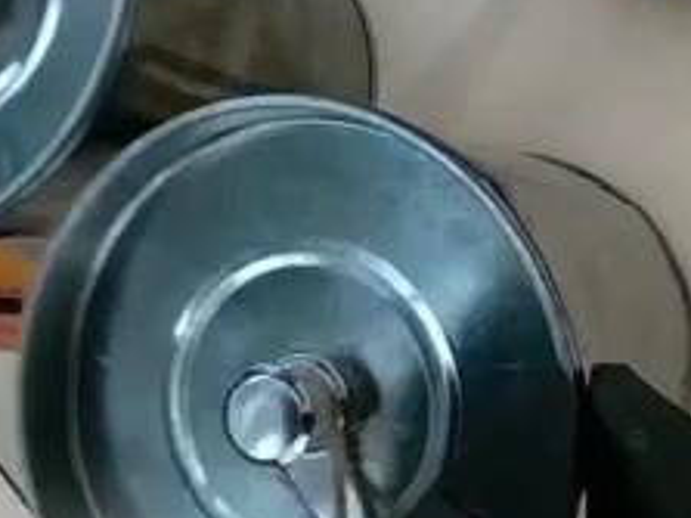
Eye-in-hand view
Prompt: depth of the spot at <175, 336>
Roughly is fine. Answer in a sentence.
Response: Its depth is about 131 mm.

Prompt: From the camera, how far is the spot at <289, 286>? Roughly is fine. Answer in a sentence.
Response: The camera is 124 mm from the spot at <289, 286>.

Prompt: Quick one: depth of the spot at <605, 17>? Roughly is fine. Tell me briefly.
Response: 200 mm.

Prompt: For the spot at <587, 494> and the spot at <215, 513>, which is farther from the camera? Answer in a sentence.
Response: It's the spot at <215, 513>.

